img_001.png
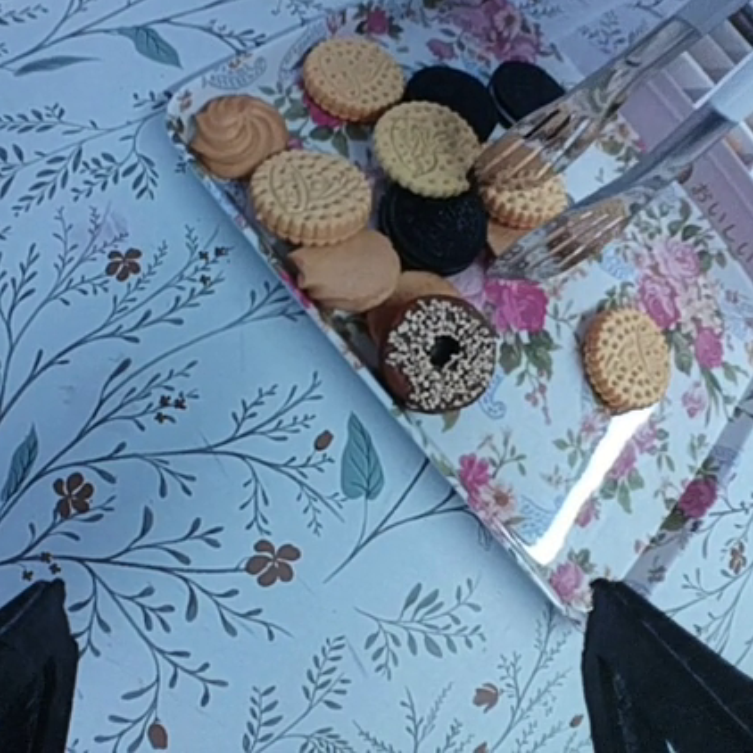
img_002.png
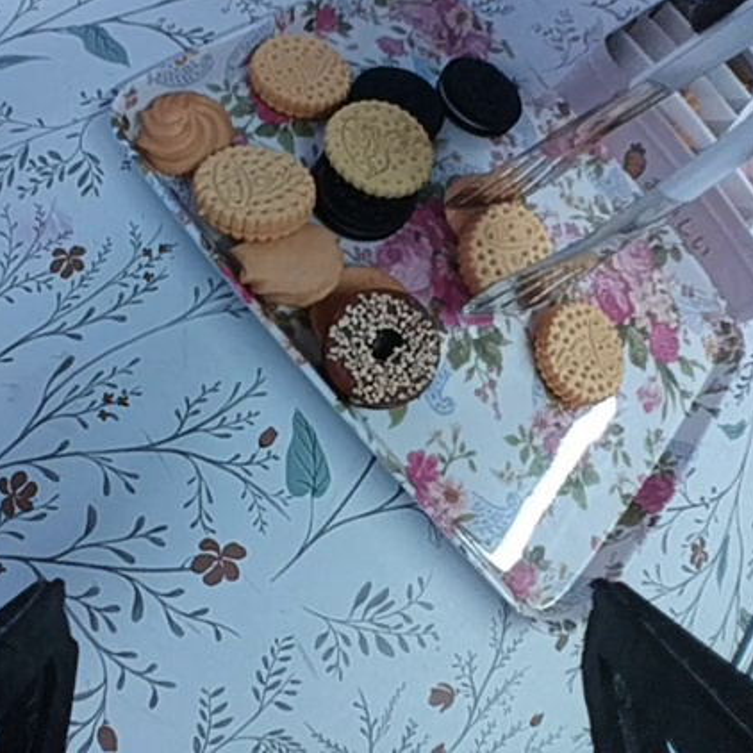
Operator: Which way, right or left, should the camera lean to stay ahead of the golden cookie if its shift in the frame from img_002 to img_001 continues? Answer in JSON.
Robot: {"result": "right"}
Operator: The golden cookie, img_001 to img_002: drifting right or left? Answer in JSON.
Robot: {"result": "left"}
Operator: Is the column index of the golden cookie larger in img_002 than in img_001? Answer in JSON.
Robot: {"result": "no"}
